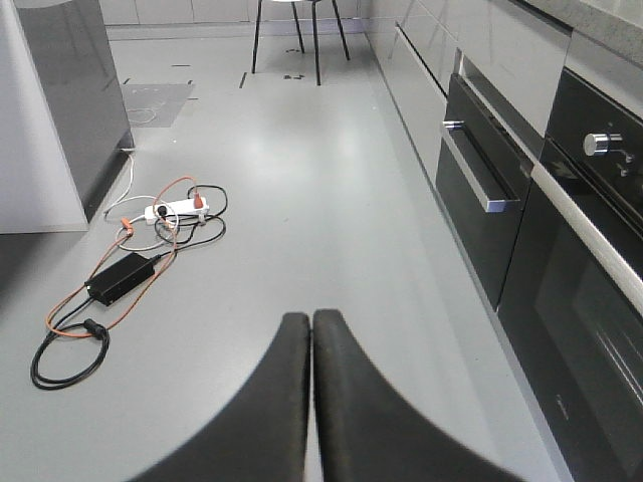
Operator: Looking at this photo, what's the depth of the point at (454, 138)? I need it in feet. Tell me briefly.
Robot: 4.5 feet, roughly.
Operator: Which lies at the greater depth: the point at (432, 197) or the point at (363, 81)? Tell me briefly.
Robot: The point at (363, 81) sits farther back.
Operator: Does the point at (394, 447) fall at a range of less than 0.094 feet from the camera?
Robot: No.
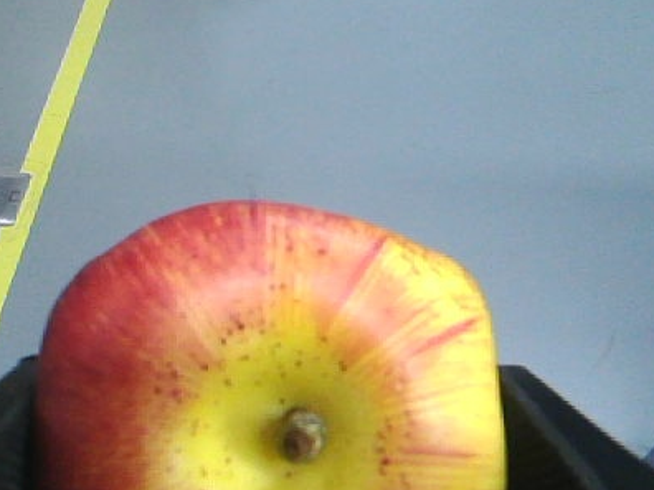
Operator: Looking at this photo, what's the depth of the point at (284, 70)? I need it in feet. Tell me briefly.
Robot: 5.2 feet, roughly.
Operator: Which lies at the greater depth: the point at (402, 192) or the point at (620, 35)? Tell me briefly.
Robot: The point at (620, 35) sits farther back.
Operator: Does the point at (66, 226) fall at a range of less than 7 feet from the camera?
Robot: Yes.
